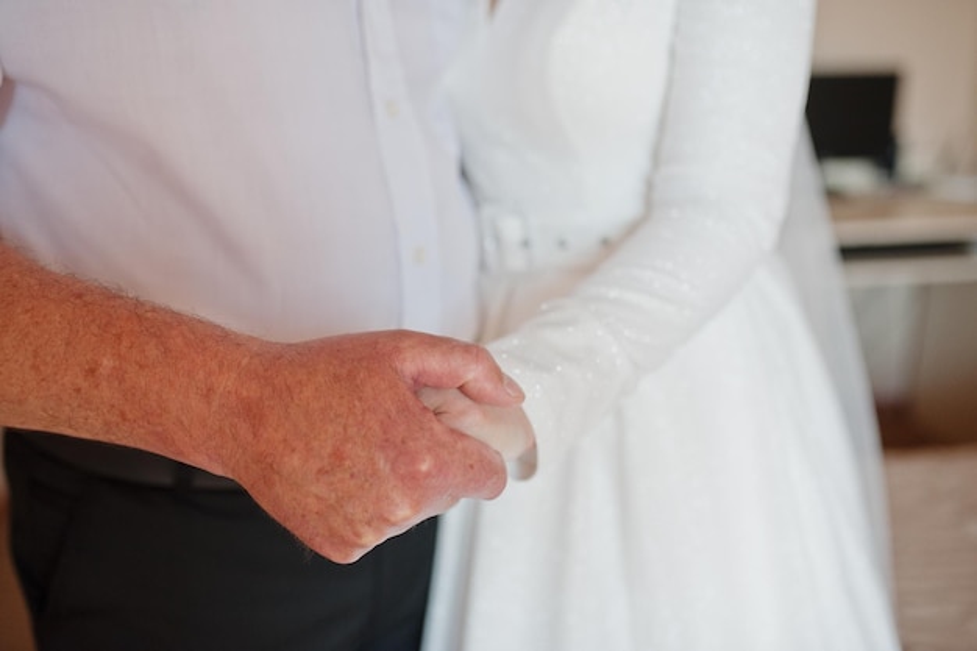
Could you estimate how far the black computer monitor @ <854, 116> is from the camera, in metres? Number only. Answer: 4.64
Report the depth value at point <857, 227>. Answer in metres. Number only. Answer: 4.22
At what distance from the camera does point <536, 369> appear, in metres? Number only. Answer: 1.82
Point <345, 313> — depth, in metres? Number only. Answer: 1.92
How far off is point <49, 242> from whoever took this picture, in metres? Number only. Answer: 1.86
